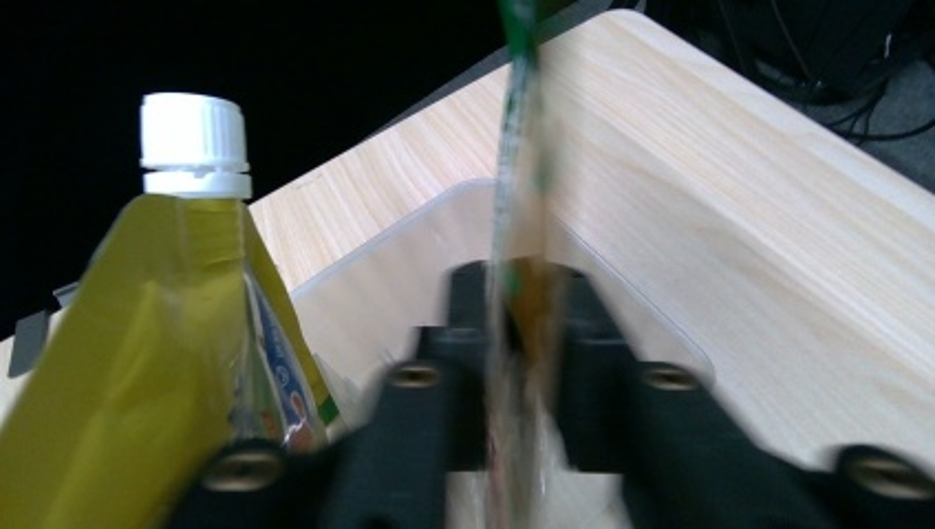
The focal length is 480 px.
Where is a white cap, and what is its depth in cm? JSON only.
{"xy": [195, 142], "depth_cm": 9.8}
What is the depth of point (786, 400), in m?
0.232
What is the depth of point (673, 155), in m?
0.317
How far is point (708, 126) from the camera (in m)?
0.325
